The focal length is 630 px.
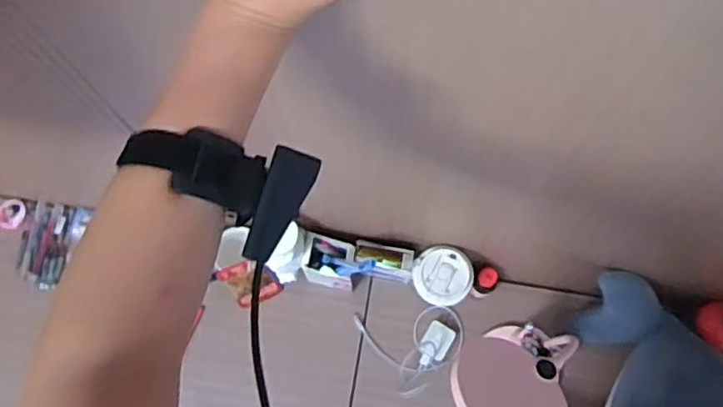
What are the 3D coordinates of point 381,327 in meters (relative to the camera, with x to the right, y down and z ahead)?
(0.034, 0.215, 1.090)

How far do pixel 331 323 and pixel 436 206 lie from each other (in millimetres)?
322

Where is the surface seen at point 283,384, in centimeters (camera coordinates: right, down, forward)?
(-13.2, 30.6, 106.3)

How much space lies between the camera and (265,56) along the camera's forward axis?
0.36 meters

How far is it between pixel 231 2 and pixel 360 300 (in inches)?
31.69

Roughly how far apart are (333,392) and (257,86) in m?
0.81

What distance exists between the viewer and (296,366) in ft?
3.52

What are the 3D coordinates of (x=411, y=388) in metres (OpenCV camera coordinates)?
(0.085, 0.311, 1.054)

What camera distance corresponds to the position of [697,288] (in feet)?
3.28

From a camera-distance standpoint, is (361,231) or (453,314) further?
(453,314)

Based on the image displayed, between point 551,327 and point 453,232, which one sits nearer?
point 453,232

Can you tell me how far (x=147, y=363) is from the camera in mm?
312

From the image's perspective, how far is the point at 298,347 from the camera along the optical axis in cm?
107.7

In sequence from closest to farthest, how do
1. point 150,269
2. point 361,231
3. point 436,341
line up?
point 150,269
point 361,231
point 436,341

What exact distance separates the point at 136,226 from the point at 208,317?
29.95 inches

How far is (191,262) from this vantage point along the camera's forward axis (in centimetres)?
32.9

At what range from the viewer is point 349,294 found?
1096 millimetres

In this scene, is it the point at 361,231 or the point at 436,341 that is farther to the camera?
the point at 436,341

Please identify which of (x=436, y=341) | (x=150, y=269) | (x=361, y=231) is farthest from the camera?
(x=436, y=341)

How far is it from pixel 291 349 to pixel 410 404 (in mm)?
221

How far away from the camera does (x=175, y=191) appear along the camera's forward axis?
0.33 meters

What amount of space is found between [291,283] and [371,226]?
0.724ft

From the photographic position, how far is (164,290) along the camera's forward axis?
1.044ft
